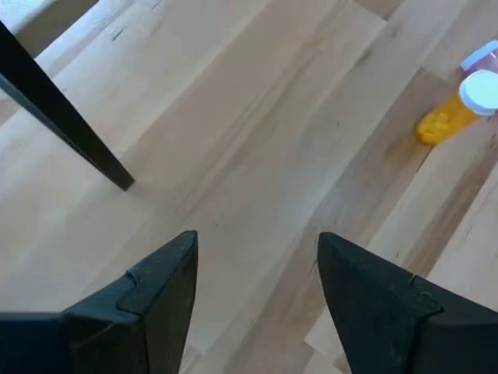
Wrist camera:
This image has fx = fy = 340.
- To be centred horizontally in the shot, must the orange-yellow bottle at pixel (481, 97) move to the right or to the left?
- left
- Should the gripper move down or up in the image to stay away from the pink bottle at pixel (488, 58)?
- down
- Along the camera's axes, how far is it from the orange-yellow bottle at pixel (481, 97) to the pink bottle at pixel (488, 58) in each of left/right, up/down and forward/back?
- right 0.046 meters, then up 0.045 meters, then forward 0.056 meters
